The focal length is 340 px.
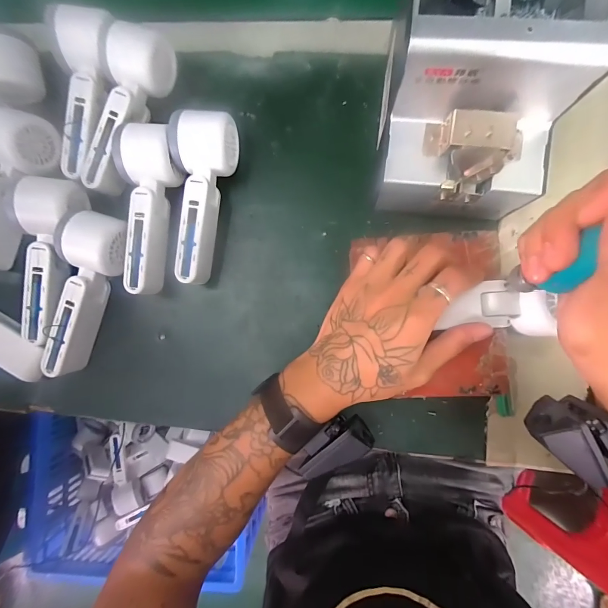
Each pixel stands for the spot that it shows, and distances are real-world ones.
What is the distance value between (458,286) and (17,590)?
4.661 ft

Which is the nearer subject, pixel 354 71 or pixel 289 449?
pixel 289 449

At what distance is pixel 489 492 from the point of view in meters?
0.45

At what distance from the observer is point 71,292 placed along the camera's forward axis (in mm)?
324

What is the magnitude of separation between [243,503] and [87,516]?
0.66 metres

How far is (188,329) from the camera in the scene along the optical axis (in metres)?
0.37

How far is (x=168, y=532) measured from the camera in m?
0.28

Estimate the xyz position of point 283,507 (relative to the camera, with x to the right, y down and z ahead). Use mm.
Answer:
(-29, 288, 480)

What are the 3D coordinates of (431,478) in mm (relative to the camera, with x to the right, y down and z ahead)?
(163, 224, 437)

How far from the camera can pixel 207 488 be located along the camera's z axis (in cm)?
28.3

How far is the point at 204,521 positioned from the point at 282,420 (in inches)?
4.31

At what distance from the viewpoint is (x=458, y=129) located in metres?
0.24

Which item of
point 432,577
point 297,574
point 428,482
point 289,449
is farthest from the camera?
point 428,482

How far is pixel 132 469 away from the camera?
71.7cm

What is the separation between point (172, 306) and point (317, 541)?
322 mm

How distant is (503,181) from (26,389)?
1.616ft

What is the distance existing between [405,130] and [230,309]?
0.770ft

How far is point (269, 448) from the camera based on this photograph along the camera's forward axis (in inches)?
10.90

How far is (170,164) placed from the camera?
1.065 ft

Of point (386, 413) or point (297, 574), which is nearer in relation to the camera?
point (386, 413)

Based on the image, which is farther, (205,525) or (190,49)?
(190,49)

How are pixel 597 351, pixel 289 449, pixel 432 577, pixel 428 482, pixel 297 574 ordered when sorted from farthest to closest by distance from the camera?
pixel 428 482 > pixel 297 574 > pixel 432 577 > pixel 289 449 > pixel 597 351

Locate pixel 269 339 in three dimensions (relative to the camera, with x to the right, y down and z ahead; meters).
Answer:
(-0.037, 0.037, 0.361)
